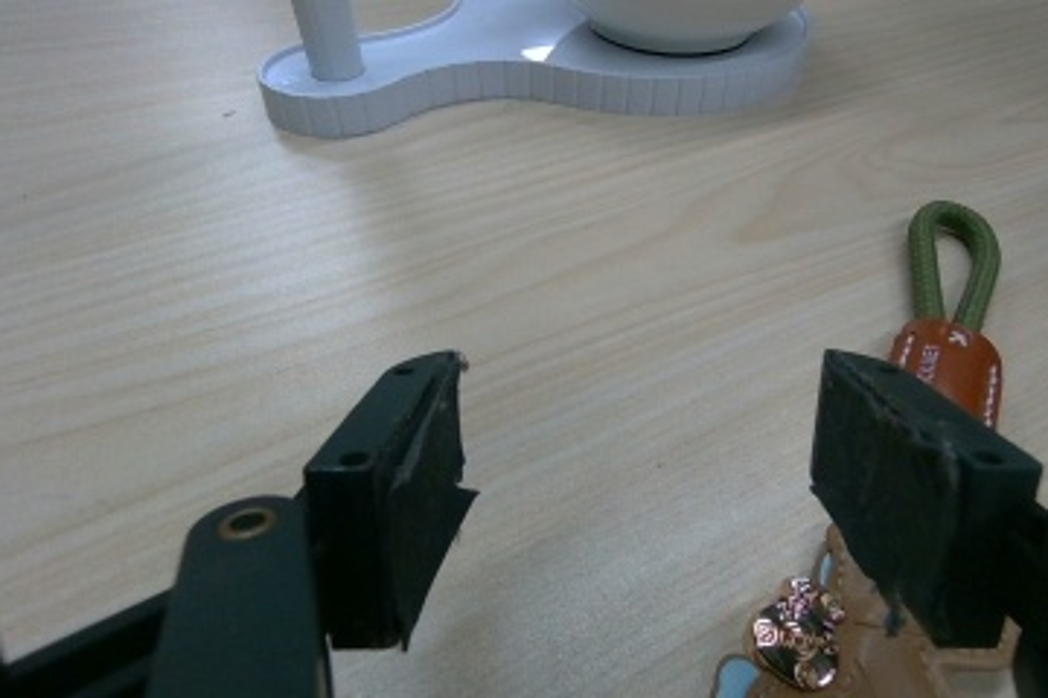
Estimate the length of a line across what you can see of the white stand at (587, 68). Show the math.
Real size ≈ 21.8 cm
Opposite edges: (263, 68), (799, 68)
Apparent size = 799 − 263 = 536 px
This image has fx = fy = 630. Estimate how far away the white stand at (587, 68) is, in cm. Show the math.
Distance = focal length × real size ÷ apparent size = 630 × 21.8 ÷ 536 = 25.6 cm
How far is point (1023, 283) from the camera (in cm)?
19.0
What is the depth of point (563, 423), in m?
0.145
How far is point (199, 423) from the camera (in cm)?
14.0
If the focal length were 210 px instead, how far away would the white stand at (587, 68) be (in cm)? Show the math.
Distance = focal length × real size ÷ apparent size = 210 × 21.8 ÷ 536 = 8.5 cm
